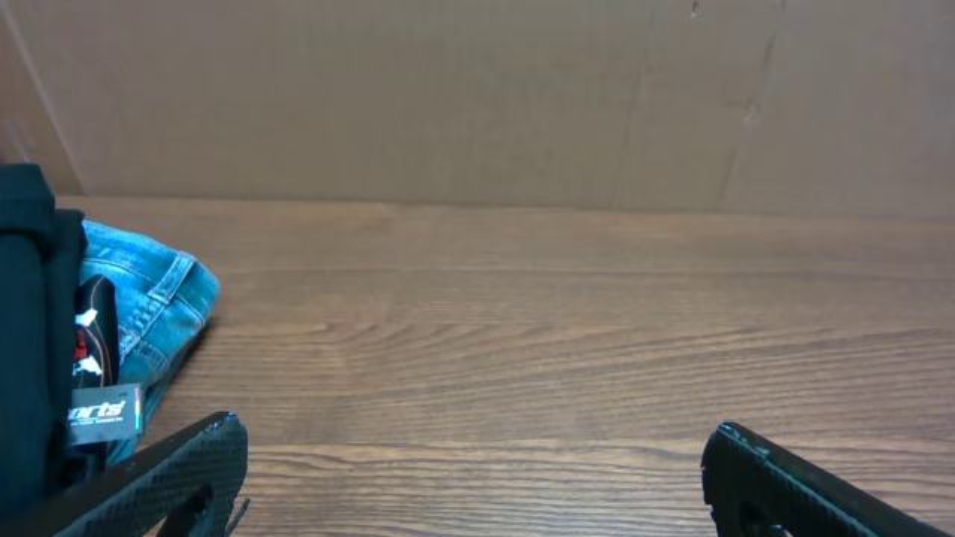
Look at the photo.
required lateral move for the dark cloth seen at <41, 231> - left
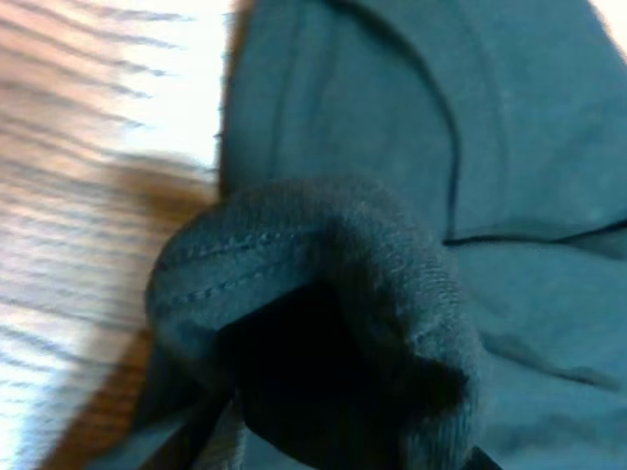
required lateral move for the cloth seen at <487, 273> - right
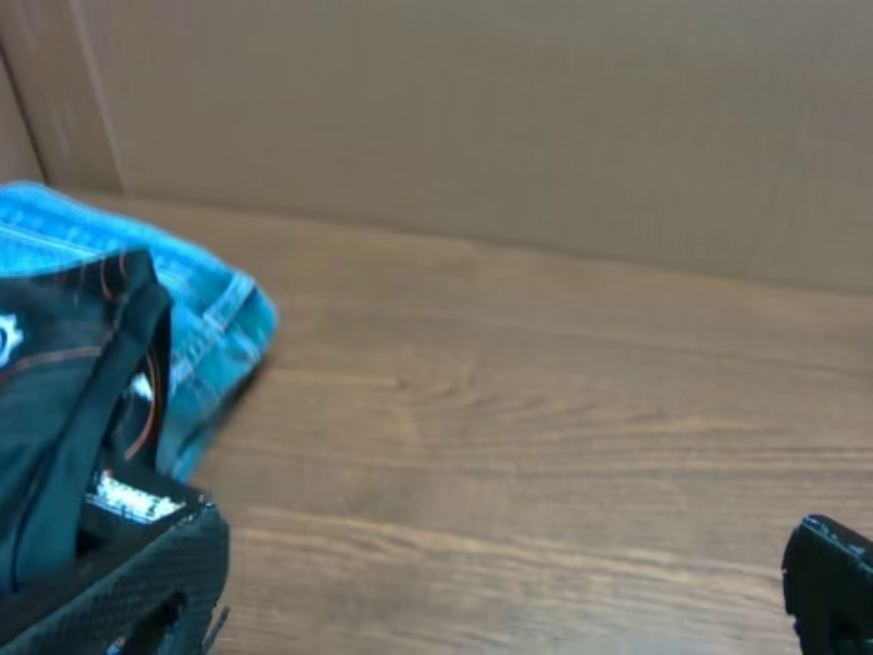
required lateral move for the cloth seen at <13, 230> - left
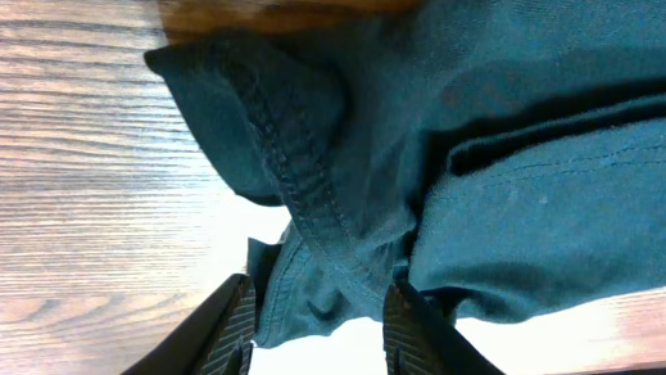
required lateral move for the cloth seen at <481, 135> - right
